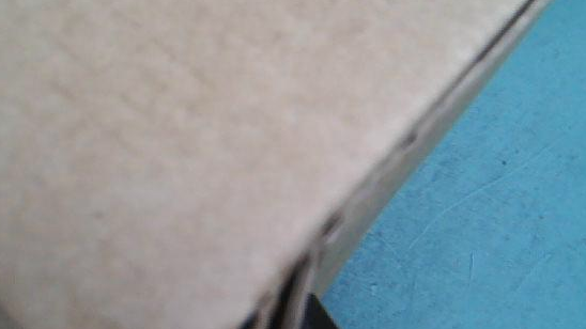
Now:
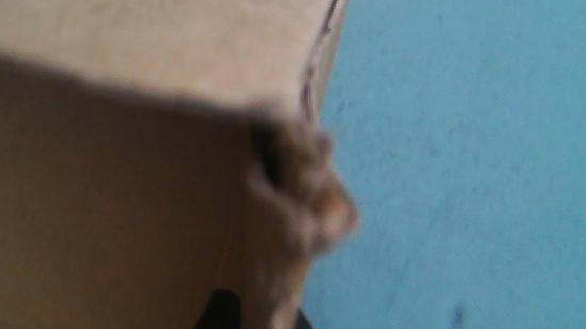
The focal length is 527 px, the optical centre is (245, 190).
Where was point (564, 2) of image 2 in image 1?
out of view
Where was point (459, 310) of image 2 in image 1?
out of view
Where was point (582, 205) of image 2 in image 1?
out of view
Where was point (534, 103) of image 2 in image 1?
out of view
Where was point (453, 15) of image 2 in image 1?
out of view
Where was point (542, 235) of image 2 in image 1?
out of view
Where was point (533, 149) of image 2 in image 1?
out of view
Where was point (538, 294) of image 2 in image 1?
out of view
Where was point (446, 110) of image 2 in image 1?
out of view
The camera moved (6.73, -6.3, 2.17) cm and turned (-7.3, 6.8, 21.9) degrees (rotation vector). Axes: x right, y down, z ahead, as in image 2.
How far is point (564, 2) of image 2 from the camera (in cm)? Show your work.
In image 1: out of view, so can't triangulate
Depth ≈ 26.7 cm
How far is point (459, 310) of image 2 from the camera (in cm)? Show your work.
In image 1: out of view, so can't triangulate
Depth ≈ 23.8 cm
